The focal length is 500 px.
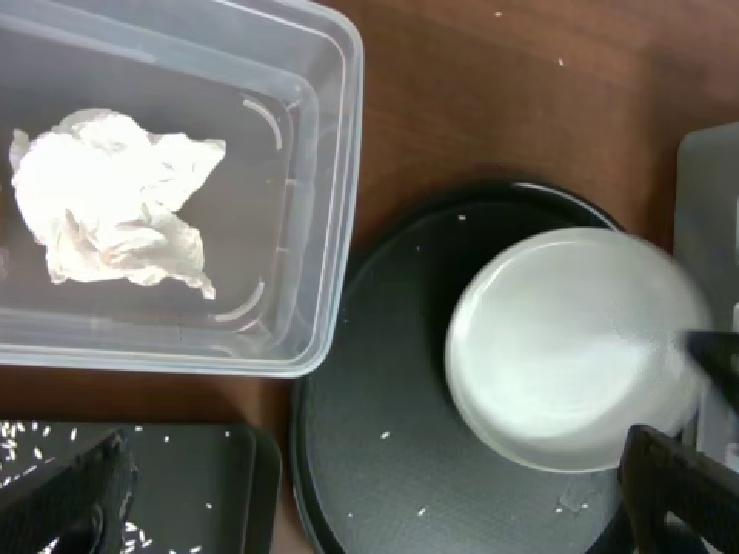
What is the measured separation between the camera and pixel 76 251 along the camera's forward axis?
277 mm

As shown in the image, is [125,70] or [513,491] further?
[513,491]

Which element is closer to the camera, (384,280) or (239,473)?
(239,473)

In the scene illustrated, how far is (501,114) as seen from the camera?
41.4cm

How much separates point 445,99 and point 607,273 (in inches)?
7.31

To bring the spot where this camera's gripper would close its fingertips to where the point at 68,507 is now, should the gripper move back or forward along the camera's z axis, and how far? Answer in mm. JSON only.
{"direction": "back", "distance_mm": 18}

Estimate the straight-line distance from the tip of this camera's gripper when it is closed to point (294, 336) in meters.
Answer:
0.23

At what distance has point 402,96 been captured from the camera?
38.3 cm

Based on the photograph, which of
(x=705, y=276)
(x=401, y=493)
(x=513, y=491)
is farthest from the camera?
(x=705, y=276)

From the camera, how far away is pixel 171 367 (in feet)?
0.97

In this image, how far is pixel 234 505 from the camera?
12.93 inches

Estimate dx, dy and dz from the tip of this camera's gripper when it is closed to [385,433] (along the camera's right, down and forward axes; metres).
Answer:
(0.011, 0.081, 0.272)

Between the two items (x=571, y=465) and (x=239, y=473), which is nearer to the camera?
(x=239, y=473)

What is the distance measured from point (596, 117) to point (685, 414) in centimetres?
26.8

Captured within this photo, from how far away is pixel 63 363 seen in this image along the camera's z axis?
10.80 inches

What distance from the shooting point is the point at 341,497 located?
353mm

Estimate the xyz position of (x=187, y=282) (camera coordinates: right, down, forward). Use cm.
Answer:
(-10.6, 0.3, 29.3)

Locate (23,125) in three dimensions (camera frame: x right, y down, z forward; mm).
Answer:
(-200, -88, 292)

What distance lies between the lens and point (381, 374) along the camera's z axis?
36.7cm

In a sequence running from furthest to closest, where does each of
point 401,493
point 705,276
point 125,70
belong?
point 705,276 > point 401,493 > point 125,70

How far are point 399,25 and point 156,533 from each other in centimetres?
39.4

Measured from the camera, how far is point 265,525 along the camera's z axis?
33.0cm

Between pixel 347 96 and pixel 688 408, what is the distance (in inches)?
14.25

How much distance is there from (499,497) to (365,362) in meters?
0.16

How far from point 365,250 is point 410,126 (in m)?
0.10

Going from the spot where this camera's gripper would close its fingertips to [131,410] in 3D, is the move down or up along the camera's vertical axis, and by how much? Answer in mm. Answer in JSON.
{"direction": "down", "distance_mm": 49}

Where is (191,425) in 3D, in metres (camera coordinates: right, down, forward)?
(-0.113, 0.095, 0.320)
